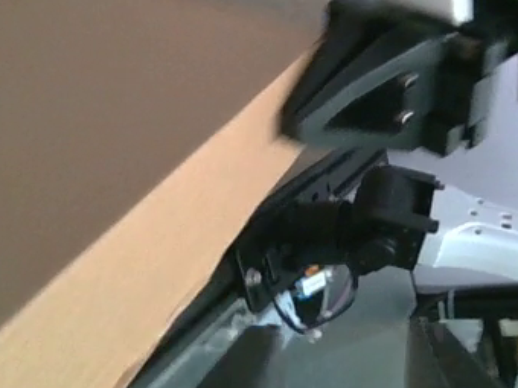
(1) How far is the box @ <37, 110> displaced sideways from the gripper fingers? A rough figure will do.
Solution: Left: 10 cm.
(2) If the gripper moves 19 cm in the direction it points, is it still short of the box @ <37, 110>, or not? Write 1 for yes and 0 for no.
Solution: 0
